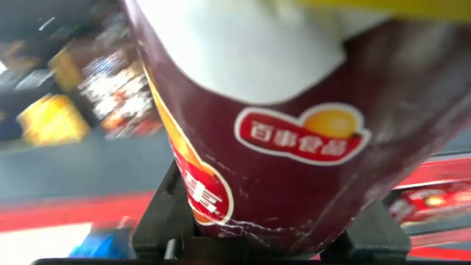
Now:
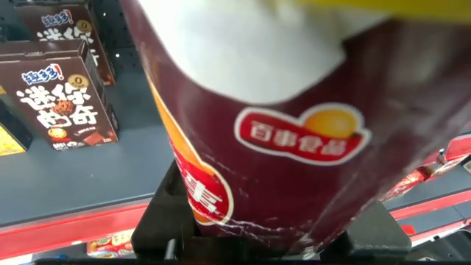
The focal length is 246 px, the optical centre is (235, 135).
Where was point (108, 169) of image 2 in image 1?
[152, 160]
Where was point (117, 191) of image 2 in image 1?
[159, 180]
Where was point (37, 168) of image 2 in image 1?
[91, 155]
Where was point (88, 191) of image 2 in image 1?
[133, 178]
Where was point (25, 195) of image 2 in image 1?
[80, 179]
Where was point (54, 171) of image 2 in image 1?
[104, 159]
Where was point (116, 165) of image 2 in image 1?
[159, 156]
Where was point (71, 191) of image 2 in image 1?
[118, 177]
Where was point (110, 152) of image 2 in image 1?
[154, 144]
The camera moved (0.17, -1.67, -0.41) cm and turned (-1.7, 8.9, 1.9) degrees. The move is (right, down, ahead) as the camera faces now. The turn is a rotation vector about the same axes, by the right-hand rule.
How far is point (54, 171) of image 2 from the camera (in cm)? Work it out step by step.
Same point in image 1: (104, 159)
Lens distortion: small
Corrected for the turn = (104, 159) rotated by (1.7, -8.9, -1.9) degrees = (51, 159)
Parallax in y = 159 - 171 = -12 px
Pixels from centre = 159 - 135 = 24 px
Depth = (focal length * move down - pixels from centre * move ahead) / parallax = (246 * (-1.67) - 24 * (-0.41)) / (-12) = (-410.82 - (-9.84)) / (-12) = -400.98 / (-12) = 33.4 cm
